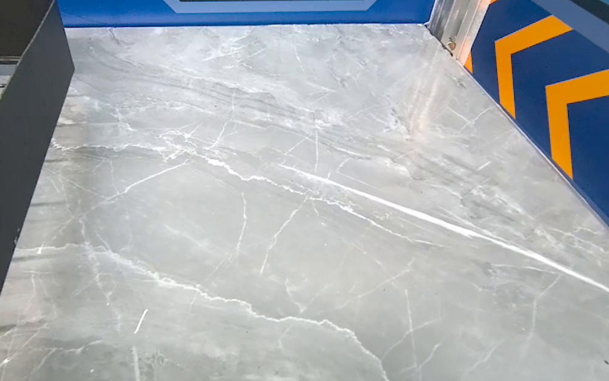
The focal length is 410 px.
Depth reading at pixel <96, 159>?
25.5 cm
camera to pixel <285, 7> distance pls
44.7 cm
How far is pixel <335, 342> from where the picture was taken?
19.8 cm
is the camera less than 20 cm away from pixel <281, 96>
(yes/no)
no
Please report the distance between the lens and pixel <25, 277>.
19.4 cm
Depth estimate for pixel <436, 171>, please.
29.2 cm
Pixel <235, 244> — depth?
22.7 cm
